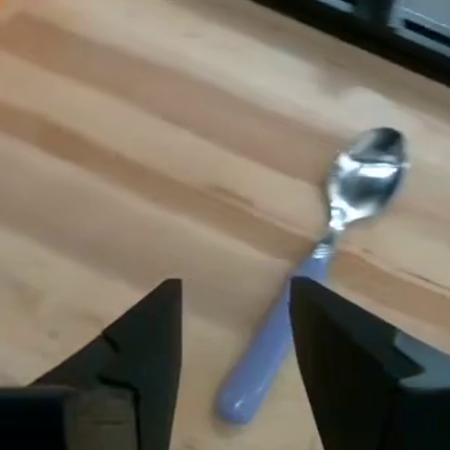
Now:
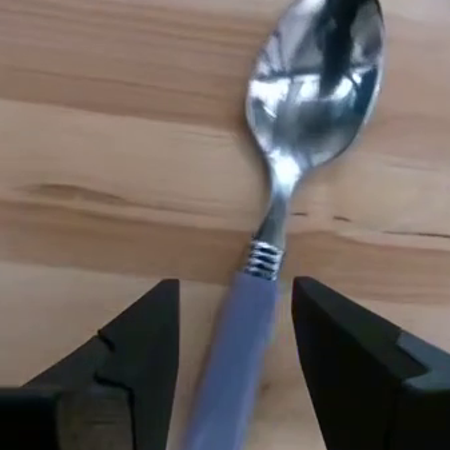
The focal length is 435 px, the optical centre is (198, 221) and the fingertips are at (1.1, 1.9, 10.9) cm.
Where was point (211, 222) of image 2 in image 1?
[295, 230]
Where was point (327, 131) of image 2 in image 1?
[371, 195]
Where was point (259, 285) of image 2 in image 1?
[318, 266]
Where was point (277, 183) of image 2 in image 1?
[335, 219]
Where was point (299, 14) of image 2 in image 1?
[365, 138]
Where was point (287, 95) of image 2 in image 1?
[352, 171]
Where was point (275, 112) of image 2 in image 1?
[344, 178]
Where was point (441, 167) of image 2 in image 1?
[432, 241]
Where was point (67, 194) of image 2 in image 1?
[226, 194]
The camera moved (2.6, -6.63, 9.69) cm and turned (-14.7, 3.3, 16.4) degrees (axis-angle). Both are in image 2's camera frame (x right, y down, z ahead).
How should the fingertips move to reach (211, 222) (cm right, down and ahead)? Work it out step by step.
Match in image 1: (295, 230)
Lens distortion: small
With the camera's turn undone = (295, 230) rotated by (14.7, -3.3, -16.4) degrees = (255, 93)
Parallax in y = 93 - 222 = -129 px
Pixels from centre = 93 - 221 = -128 px
Depth = (focal length * move down - pixels from centre * move ahead) / parallax = (435 * (-6.63) - (-128) * 9.69) / (-129) = (-2884.05 - (-1240.32)) / (-129) = -1643.73 / (-129) = 12.7 cm
Right of the camera = (x - centre x) * depth / focal length = (211 - 198) * 12.7 / 435 = 0.4 cm
Down from the camera = (y - centre y) * depth / focal length = (222 - 221) * 12.7 / 435 = 0.0 cm
Offset = (right, down, depth) - fingertips = (0.4, 0.0, 12.7) - (1.1, 1.9, 10.9) = (-0.7, -1.9, 1.8) cm
Would closing now pinch that exact spot? no
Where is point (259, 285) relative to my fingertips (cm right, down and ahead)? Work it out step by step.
Match in image 1: (318, 266)
Lens distortion: small
With the camera's turn undone = (318, 266) rotated by (14.7, -3.3, -16.4) degrees = (285, 123)
Parallax in y = 123 - 285 = -162 px
Pixels from centre = 123 - 221 = -98 px
Depth = (focal length * move down - pixels from centre * move ahead) / parallax = (435 * (-6.63) - (-98) * 9.69) / (-162) = (-2884.05 - (-949.62)) / (-162) = -1934.43 / (-162) = 11.9 cm
Right of the camera = (x - centre x) * depth / focal length = (259 - 198) * 11.9 / 435 = 1.7 cm
Down from the camera = (y - centre y) * depth / focal length = (285 - 221) * 11.9 / 435 = 1.8 cm
Offset = (right, down, depth) - fingertips = (1.7, 1.8, 11.9) - (1.1, 1.9, 10.9) = (0.6, -0.1, 1.0) cm
Would closing now pinch that exact spot? maybe
